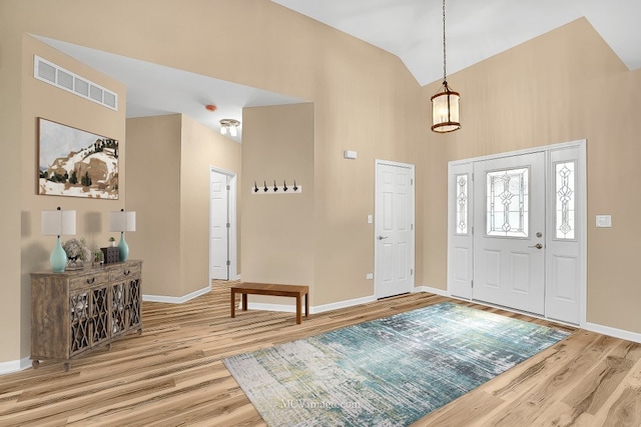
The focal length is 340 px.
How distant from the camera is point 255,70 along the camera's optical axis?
157 inches

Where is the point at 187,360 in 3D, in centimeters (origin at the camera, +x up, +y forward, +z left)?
(-131, 300, 118)

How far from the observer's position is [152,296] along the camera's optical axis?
5.06 m

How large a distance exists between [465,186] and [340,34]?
2.92 meters

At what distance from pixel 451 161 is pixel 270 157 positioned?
9.39 feet

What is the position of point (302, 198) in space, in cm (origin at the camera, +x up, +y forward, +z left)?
(20, 453, 24)

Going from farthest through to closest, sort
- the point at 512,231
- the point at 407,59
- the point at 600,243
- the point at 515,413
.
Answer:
the point at 407,59, the point at 512,231, the point at 600,243, the point at 515,413

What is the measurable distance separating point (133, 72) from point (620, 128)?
5.21 m

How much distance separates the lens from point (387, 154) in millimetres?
5250

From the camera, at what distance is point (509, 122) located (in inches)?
182

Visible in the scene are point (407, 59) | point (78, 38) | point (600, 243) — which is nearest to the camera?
point (78, 38)

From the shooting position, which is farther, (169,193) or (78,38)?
(169,193)

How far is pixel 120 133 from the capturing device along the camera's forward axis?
3857 millimetres

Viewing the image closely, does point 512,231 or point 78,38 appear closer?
point 78,38

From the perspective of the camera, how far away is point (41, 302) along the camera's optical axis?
2.78 m

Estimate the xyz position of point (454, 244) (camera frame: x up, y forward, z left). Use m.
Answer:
(-0.49, 5.32, -2.11)

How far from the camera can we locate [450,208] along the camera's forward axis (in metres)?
5.35

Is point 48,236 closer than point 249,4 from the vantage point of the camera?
Yes

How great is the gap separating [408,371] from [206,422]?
1.60m

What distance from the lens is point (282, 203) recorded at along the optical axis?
4.58 meters

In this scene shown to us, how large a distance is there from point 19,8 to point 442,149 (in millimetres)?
5288

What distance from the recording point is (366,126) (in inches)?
198

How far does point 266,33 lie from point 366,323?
12.2ft
